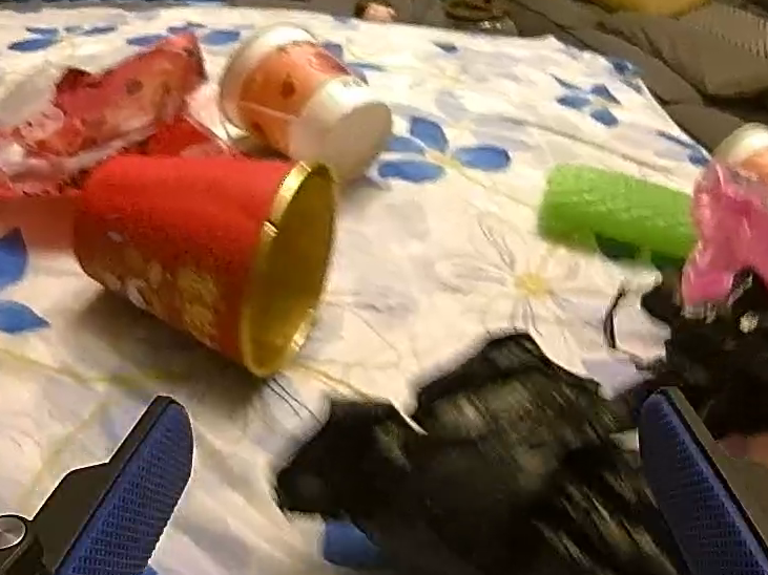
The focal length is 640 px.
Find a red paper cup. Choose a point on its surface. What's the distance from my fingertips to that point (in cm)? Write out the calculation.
Where the fingertips would meet: pixel (415, 402), depth ≈ 13.1 cm
Red paper cup: pixel (216, 246), depth ≈ 19.3 cm
Forward = object depth - fingertip depth = 19.3 - 13.1 = 6.2 cm
Right of the fingertips ≈ -6.2 cm
Down from the fingertips ≈ -3.1 cm
Straight-line distance = √(forward² + right² + down²) = √(6.2² + (-6.2)² + (-3.1)²) = 9.3 cm
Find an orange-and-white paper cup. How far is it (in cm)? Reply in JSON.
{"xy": [287, 89], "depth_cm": 32.1}
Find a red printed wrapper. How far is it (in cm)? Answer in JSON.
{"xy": [47, 136], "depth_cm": 25.7}
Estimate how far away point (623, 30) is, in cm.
207.4
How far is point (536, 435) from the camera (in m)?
0.14
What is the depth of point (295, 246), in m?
0.23
